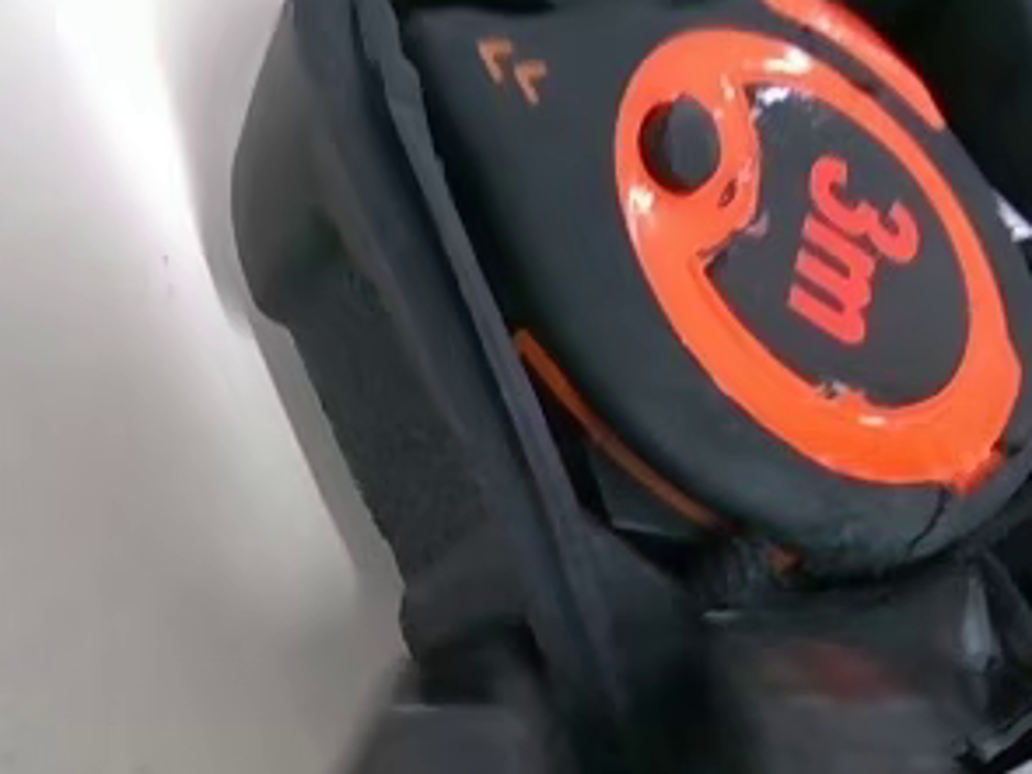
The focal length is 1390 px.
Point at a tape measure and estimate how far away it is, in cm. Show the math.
Pixel: (757, 267)
Endpoints: (643, 5), (883, 565)
Size in the image = sqrt((883 - 643)^2 + (565 - 5)^2) = 609 px
Actual size: about 5.1 cm
Depth = focal length * actual size / size in the image = 1390 * 5.1 / 609 = 11.6 cm
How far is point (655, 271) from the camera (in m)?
0.107
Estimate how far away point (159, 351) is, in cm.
11.6
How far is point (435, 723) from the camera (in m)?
0.088
